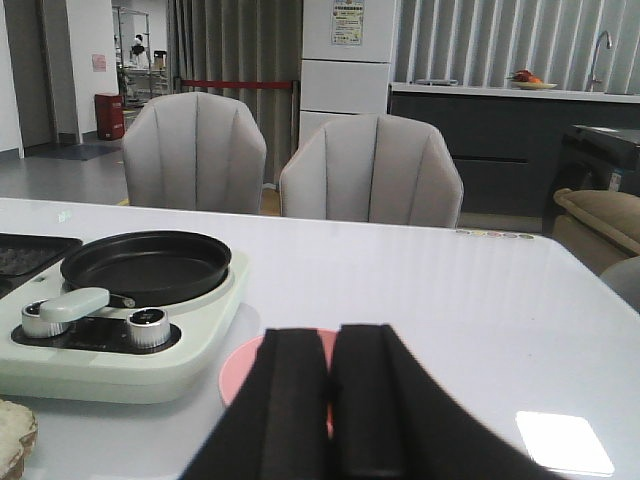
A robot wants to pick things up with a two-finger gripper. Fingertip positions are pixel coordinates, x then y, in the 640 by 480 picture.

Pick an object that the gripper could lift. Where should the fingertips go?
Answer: [[120, 342], [173, 324]]

